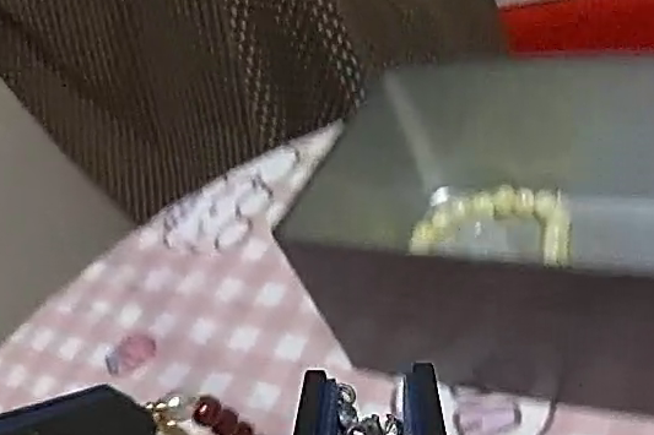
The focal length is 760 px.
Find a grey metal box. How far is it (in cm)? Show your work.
Location: (653, 146)
Edges: (506, 390), (540, 56)
Apparent size = sqrt((540 - 506)^2 + (390 - 56)^2) = 336 px
Real size: about 11.5 cm
Distance from the camera = focal length * real size / apparent size = 760 * 11.5 / 336 = 26.0 cm
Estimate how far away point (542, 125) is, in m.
0.28
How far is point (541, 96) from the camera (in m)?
0.27
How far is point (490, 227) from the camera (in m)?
0.30
